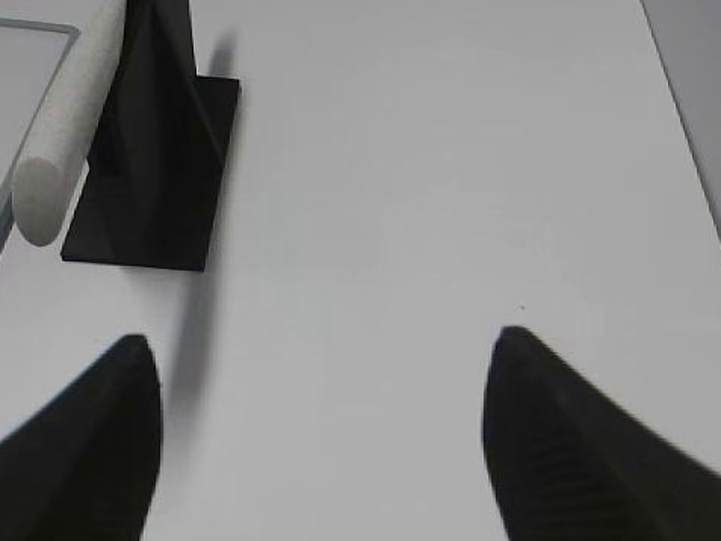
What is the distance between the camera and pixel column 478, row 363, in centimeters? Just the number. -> 39.0
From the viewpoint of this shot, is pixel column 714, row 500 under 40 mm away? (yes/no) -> No
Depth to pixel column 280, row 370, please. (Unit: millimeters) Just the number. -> 376
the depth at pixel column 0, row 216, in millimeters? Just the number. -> 405
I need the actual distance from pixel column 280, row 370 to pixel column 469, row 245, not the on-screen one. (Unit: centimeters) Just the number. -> 13.5
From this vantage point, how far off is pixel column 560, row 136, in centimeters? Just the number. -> 49.2
